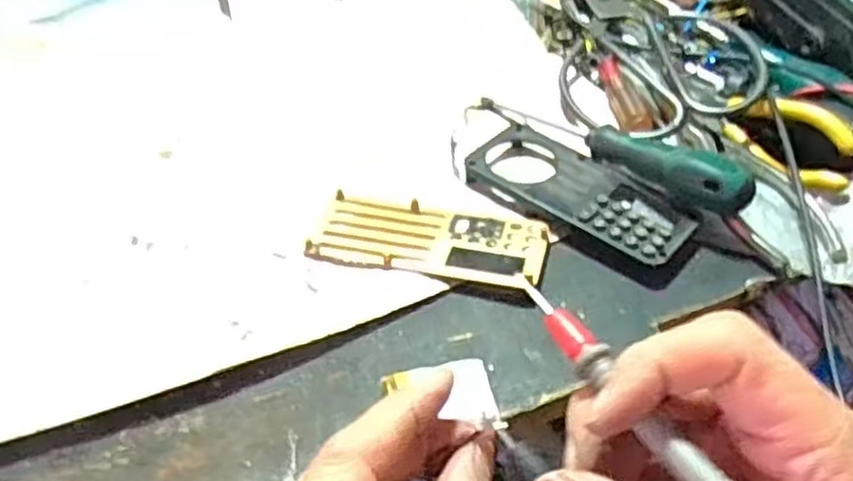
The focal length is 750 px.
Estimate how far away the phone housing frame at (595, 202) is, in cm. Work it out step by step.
Edge pixels: (479, 146), (684, 243)
Physical size ~ 10.7 cm
Size in pixels = sqrt((684 - 479)**2 + (243 - 146)**2) = 227 px
Distance from the camera = focal length * physical size / size in pixels = 750 * 10.7 / 227 = 35.4 cm
